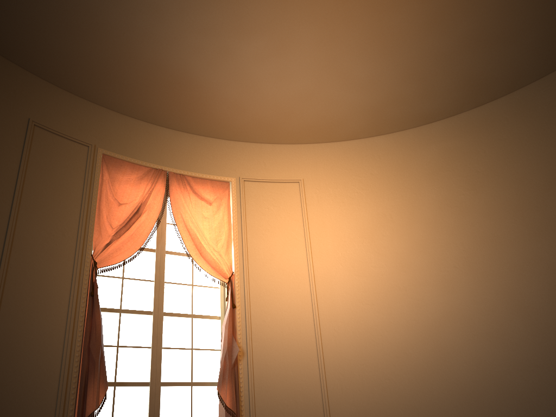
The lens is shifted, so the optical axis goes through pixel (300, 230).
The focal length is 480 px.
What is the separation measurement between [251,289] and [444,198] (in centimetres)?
220

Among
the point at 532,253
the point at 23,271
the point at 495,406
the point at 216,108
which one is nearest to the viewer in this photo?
the point at 23,271

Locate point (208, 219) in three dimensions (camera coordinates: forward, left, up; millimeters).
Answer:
(4850, 921, 117)

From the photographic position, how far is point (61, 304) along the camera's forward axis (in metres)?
3.73

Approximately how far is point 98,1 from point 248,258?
8.31ft

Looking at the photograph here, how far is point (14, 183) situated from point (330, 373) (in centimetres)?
310

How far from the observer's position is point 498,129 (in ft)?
16.6

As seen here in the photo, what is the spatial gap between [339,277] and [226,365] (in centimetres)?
142

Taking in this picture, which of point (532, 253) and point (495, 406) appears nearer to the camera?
point (495, 406)

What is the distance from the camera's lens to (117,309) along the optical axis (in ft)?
13.8

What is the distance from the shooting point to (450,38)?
436cm

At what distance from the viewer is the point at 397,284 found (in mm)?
4773

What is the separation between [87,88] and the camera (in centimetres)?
450

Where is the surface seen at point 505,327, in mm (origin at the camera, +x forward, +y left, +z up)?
(4331, -1849, -872)

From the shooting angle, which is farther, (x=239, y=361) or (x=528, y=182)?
(x=528, y=182)

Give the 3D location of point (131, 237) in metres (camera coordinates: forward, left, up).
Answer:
(4.29, 1.51, -0.06)

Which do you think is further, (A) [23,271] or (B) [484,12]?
(B) [484,12]

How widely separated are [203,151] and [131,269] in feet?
4.96

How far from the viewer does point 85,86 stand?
446 centimetres

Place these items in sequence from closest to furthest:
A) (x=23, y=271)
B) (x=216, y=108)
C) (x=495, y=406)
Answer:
(x=23, y=271) → (x=495, y=406) → (x=216, y=108)

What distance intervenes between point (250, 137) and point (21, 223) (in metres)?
2.49

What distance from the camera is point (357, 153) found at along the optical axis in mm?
5495

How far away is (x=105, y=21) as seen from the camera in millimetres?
3865
